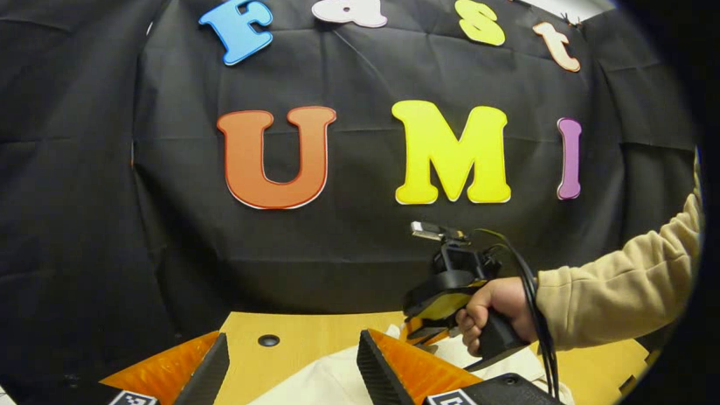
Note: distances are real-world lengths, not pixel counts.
Input: I'd like to know the distance between the spot at 190,224 and the spot at 114,323. Roughly is fine.
Output: Approximately 41 centimetres
Input: depth of the spot at 156,122
Roughly is fine.
Output: Approximately 59 centimetres
Input: Give me the range from the camera to the spot at 113,174. Roughly is fine.
Output: Approximately 51 centimetres
Input: The spot at 114,323 — depth? Roughly is fine.
Output: Approximately 47 centimetres
Input: How far is the spot at 190,224 from me, looking through this camera? Roughly is fine.
Output: Approximately 64 centimetres
Input: Out of the spot at 184,22 and the spot at 76,122, which is closer in?
Output: The spot at 76,122
Input: How far away does the spot at 382,115 sit from the point where this was shot? Roughly is fine.
Output: Approximately 69 centimetres
